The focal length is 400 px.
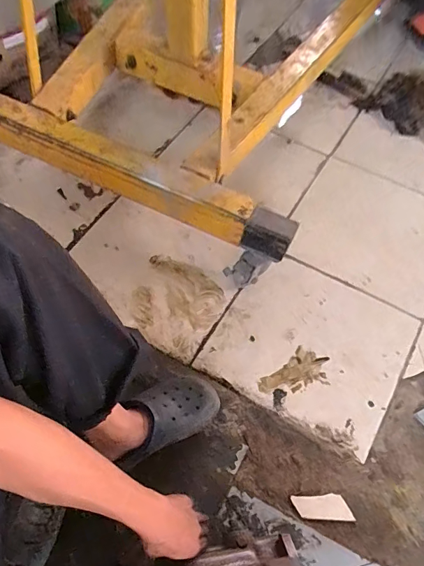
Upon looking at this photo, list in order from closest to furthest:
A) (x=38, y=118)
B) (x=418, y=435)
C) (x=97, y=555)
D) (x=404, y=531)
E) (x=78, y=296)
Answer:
(x=78, y=296) < (x=97, y=555) < (x=404, y=531) < (x=418, y=435) < (x=38, y=118)

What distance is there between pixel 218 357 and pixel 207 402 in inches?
6.98

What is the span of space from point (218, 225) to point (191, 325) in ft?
0.714

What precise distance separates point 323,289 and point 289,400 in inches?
11.93

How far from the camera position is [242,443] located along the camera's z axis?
73.7 cm

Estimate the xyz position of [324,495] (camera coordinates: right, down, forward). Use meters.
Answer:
(0.213, 0.404, 0.707)

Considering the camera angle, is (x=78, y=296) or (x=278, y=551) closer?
(x=78, y=296)

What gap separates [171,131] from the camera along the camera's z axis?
4.415 feet

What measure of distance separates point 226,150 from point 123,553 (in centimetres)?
82.8

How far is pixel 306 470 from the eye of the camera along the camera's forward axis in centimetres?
74.1

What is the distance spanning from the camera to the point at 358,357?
0.919 meters

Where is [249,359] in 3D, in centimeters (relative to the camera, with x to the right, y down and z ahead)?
(7.8, 17.6, 87.1)

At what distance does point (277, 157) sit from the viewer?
4.063ft

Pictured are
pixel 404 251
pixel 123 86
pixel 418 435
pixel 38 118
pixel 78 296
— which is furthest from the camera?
pixel 123 86

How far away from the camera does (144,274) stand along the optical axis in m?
0.972

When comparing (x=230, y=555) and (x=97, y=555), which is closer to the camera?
(x=230, y=555)

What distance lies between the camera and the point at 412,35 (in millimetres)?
1746

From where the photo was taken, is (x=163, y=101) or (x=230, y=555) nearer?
(x=230, y=555)

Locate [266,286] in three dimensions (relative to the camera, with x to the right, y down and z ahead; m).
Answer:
(0.119, 0.027, 0.986)

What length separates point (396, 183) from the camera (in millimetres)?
1303

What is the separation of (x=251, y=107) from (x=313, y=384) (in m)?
0.669

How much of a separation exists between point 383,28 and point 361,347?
1.303m

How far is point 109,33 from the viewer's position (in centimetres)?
125.6
